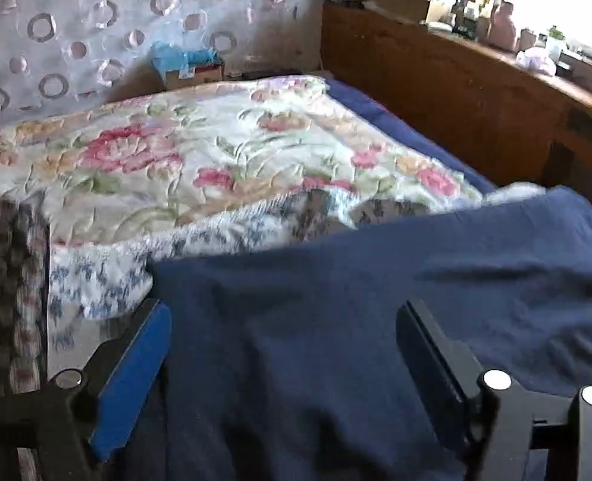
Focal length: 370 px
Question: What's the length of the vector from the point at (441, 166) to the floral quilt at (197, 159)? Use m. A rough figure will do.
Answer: 0.62 m

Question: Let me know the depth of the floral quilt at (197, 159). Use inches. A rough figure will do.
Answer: 34 in

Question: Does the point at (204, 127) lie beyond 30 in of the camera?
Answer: yep

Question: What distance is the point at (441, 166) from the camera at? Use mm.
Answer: 895 mm

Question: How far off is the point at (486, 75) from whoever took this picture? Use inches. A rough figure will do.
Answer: 47 in

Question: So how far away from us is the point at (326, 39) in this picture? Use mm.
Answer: 1949 mm

